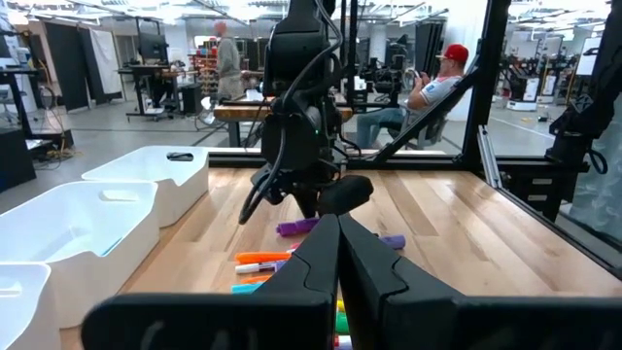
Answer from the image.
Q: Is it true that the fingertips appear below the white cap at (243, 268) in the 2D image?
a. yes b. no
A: b
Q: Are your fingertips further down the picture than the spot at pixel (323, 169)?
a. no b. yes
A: b
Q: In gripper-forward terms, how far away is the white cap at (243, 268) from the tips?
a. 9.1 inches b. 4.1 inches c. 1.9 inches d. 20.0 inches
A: a
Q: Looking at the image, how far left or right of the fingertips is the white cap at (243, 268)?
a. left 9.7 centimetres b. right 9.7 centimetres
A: a
